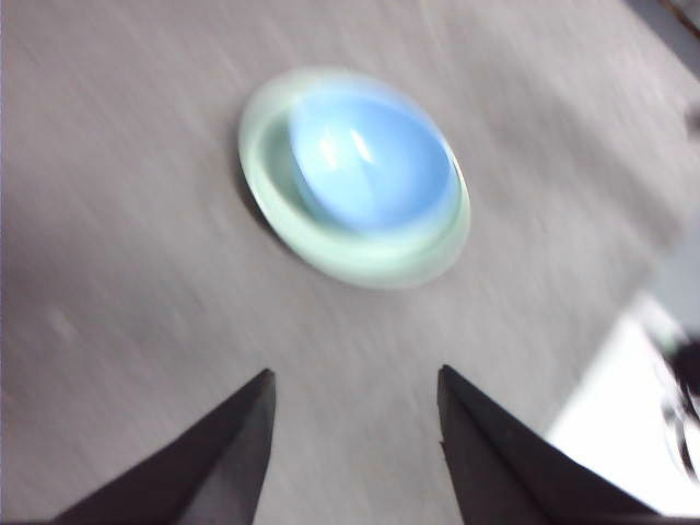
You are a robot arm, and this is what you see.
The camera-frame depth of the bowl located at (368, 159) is 45 cm.
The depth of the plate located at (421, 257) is 44 cm.
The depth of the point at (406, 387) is 38 cm.
